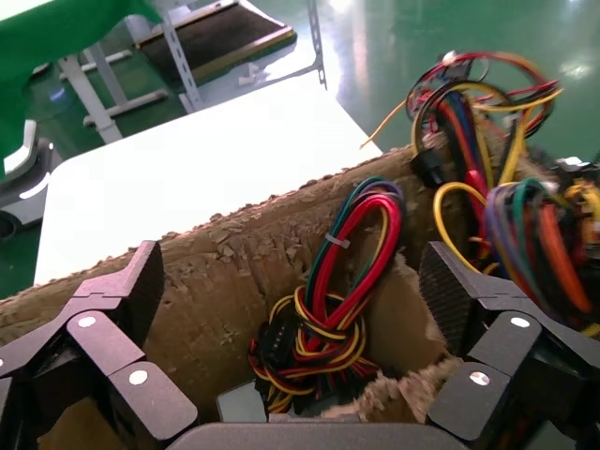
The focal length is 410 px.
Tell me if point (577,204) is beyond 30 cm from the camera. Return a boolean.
False
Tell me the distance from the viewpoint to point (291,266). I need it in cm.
24.0 cm
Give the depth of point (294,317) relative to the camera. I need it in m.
0.242 m
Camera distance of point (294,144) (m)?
0.744 m
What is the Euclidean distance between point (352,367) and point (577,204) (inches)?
5.2 in
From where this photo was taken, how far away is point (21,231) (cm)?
167.2 cm
